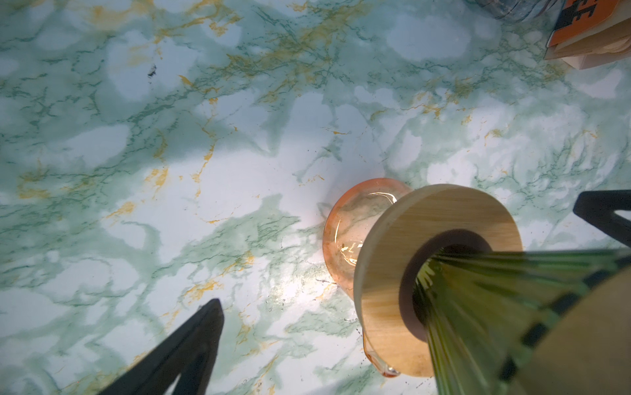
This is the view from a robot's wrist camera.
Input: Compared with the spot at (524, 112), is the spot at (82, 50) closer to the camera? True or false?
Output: true
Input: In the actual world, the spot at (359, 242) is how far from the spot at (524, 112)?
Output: Straight line: 0.219m.
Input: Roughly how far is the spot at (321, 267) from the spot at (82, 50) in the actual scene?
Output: It's about 0.232m.
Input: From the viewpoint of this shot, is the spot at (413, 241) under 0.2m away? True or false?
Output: true
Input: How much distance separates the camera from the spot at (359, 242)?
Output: Depth: 0.212m.
